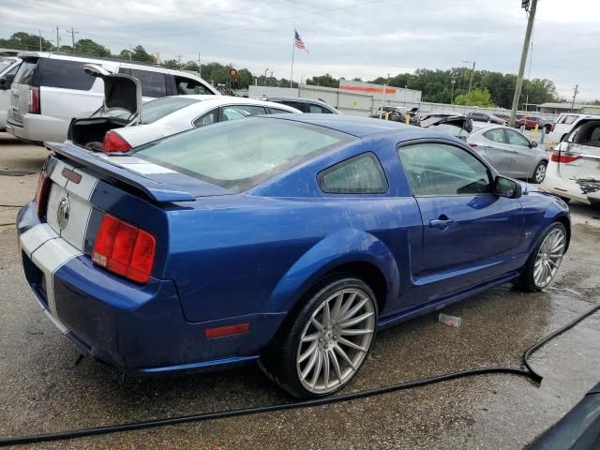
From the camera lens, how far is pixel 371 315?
283 centimetres

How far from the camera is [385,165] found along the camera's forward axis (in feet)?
9.78

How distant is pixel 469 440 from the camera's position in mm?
2469

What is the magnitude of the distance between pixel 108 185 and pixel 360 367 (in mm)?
1717

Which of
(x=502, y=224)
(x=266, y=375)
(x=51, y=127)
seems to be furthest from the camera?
(x=51, y=127)

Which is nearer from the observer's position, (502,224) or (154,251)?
(154,251)

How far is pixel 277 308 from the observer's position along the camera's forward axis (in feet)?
7.64

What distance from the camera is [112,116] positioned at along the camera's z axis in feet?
18.9

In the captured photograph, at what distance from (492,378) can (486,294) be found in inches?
64.2

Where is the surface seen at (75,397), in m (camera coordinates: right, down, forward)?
(-1.13, 0.86, 2.49)

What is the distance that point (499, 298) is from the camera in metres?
4.52

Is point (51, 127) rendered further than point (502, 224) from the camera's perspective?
Yes

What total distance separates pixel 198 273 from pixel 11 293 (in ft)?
7.66

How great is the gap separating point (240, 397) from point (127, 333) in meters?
0.89

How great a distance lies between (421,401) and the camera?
276 centimetres

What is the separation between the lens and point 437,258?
10.5 feet

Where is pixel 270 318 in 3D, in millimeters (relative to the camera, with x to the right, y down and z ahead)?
(-138, 436, 2320)

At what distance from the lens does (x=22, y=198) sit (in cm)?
641

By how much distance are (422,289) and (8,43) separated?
93656 mm

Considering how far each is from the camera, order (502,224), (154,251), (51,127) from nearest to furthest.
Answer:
(154,251)
(502,224)
(51,127)

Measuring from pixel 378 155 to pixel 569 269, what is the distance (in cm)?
386

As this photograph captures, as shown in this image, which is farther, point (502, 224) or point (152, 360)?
point (502, 224)

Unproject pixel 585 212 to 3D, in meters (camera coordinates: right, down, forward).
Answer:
(5.24, -0.23, 9.12)
